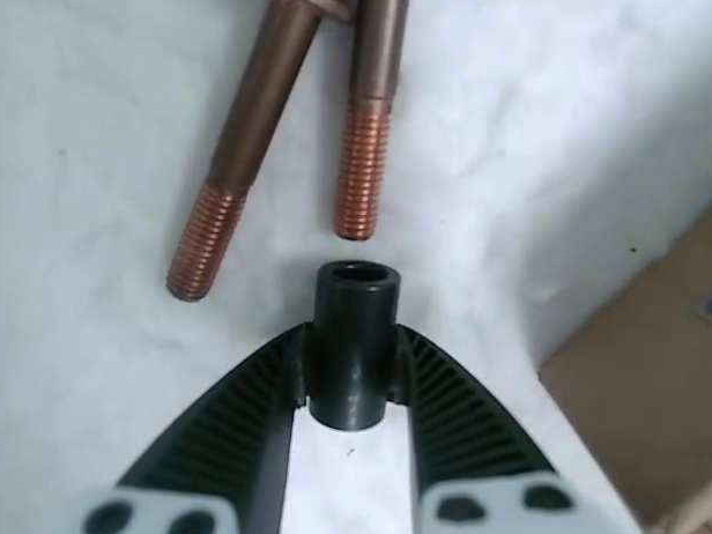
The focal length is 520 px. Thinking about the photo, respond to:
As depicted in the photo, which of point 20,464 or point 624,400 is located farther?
point 20,464

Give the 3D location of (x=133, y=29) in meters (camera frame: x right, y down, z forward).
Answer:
(-0.043, -0.046, 0.103)

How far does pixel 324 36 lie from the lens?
0.342 feet

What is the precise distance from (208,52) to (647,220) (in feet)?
0.331

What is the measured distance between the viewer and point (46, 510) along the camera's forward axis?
0.442 feet

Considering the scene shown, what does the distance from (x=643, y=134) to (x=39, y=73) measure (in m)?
0.125

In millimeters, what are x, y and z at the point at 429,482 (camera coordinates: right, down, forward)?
(12, 34, 82)

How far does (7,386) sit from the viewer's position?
0.408 ft

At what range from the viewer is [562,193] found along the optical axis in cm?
11.4

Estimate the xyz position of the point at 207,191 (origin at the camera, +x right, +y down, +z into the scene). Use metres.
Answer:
(-0.030, -0.015, 0.105)

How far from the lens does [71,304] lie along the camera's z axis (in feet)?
0.390

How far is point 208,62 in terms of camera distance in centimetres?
10.5

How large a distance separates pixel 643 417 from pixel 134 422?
0.367 feet

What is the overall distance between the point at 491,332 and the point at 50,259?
10.1cm

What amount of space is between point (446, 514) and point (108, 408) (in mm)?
90

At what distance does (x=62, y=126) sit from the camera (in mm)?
108

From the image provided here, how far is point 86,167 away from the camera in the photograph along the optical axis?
111 mm

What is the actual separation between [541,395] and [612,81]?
7.4 centimetres

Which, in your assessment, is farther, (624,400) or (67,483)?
(67,483)

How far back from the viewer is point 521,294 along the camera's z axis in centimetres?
12.1
